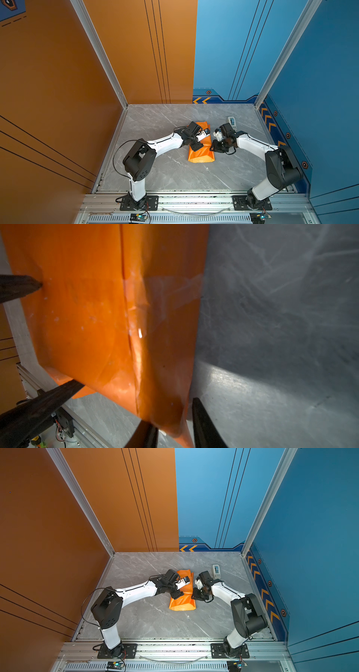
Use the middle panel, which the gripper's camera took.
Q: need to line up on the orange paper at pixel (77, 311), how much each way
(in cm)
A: 6.0 to the left / 6.5 up
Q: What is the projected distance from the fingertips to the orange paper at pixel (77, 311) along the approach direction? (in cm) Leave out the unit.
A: 1.1
